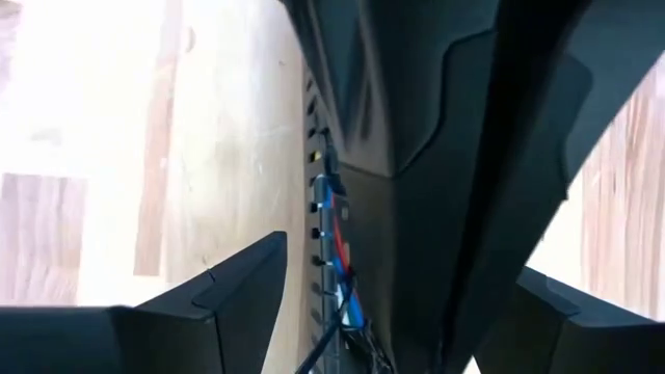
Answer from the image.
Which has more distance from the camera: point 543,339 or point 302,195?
Of point 302,195 and point 543,339, the one with the larger depth is point 302,195.
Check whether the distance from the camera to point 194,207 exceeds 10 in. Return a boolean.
False
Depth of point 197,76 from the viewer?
The z-distance from the camera to point 197,76 is 8.6 in.
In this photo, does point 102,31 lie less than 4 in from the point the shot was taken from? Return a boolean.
False
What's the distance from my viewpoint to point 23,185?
From where the picture was taken, point 23,185 is about 7.7 in away.
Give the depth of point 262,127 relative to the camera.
Measured from the camera, point 262,127 is 8.8 in away.
